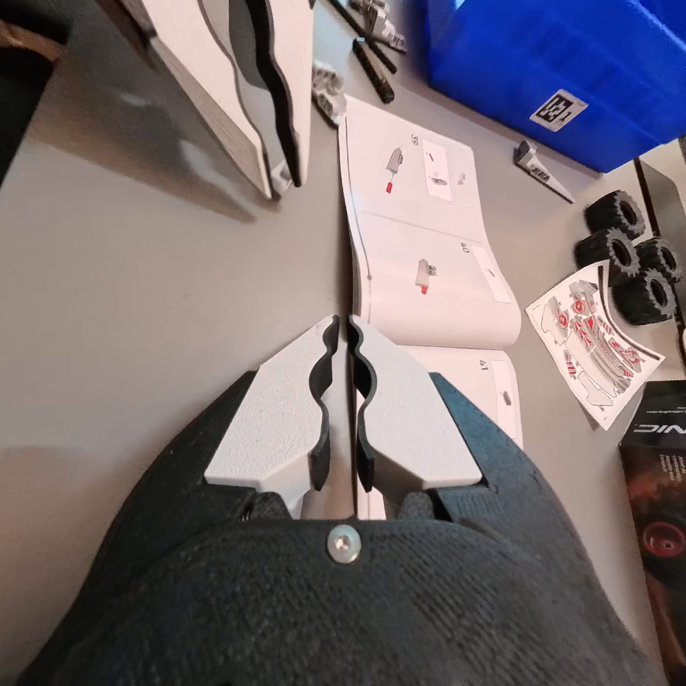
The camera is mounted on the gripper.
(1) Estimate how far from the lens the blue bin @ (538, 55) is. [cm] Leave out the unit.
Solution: 23.2
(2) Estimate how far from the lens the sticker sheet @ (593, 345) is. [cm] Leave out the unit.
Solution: 26.5
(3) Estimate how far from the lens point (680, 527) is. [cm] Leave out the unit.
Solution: 20.7
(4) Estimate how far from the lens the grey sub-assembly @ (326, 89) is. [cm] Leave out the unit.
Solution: 20.9
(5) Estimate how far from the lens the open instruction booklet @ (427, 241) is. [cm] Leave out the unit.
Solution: 20.3
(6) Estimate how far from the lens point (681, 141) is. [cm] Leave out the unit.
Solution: 180.7
